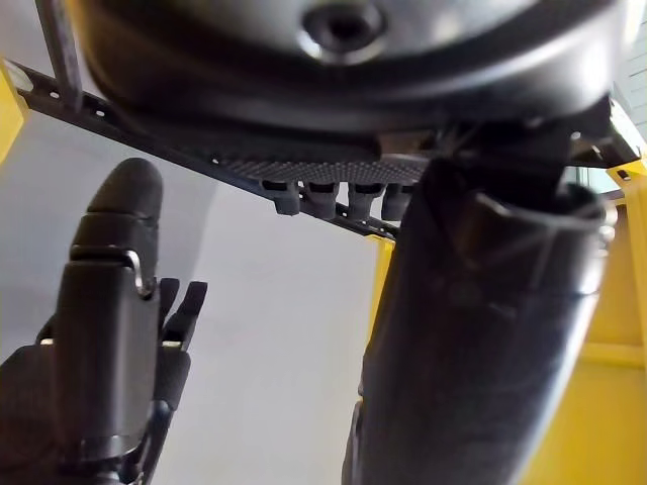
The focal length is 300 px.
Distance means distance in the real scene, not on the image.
From the spot at (363, 392) to the spot at (96, 297) it is 3.5 inches.
Along the camera's viewing axis, the spot at (274, 174) is 2.9 inches out.
The camera sees the spot at (569, 383) at a depth of 15.8 inches.
The spot at (314, 210) appears at a camera distance of 5.7 inches.
The spot at (38, 368) sits 5.3 inches from the camera.
Along the camera's viewing axis, the spot at (363, 392) is 2.7 inches out.
The camera sees the spot at (369, 53) at a depth of 1.6 inches.
The Euclidean distance from the spot at (569, 383) to the spot at (369, 53) measures 20.1 inches.
